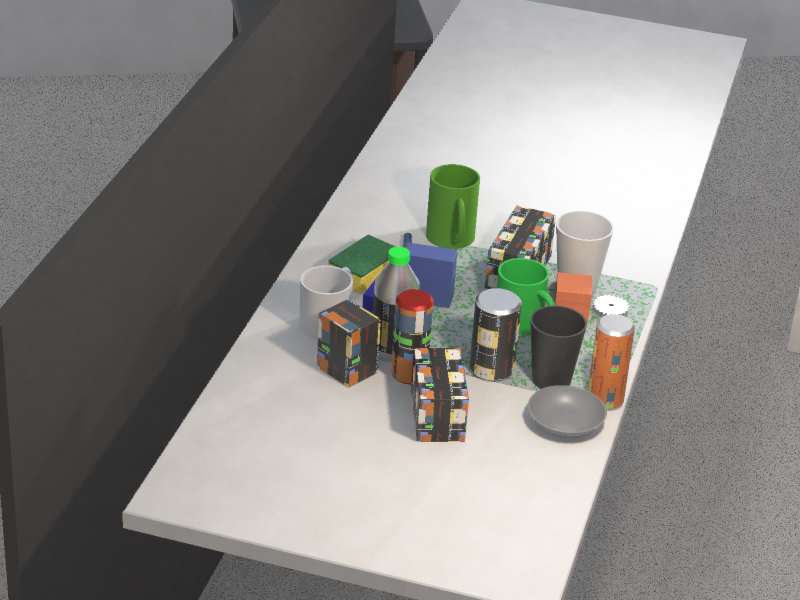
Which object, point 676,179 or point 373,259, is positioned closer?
point 373,259

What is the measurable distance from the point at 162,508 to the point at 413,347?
44.3 cm

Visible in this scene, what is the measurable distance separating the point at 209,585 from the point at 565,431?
107.0cm

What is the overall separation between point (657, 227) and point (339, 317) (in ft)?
2.258

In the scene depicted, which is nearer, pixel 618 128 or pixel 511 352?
pixel 511 352

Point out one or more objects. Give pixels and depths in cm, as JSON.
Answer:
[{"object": "can", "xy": [611, 359], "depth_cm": 266.2}]

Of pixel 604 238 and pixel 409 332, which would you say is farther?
pixel 604 238

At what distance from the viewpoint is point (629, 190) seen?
10.629ft

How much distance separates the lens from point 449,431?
2.623 m

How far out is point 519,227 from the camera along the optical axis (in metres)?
2.965

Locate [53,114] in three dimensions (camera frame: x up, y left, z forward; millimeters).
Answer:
(476, 890, 4908)

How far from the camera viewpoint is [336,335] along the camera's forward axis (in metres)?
2.699

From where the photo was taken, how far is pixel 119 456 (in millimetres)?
2869

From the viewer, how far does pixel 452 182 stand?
120.93 inches

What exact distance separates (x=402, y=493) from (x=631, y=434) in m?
1.456

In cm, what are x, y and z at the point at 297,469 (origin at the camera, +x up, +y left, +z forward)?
(-22.7, 13.8, 256.5)

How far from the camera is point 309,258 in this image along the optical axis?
300.5 cm

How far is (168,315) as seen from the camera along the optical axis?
9.696 ft
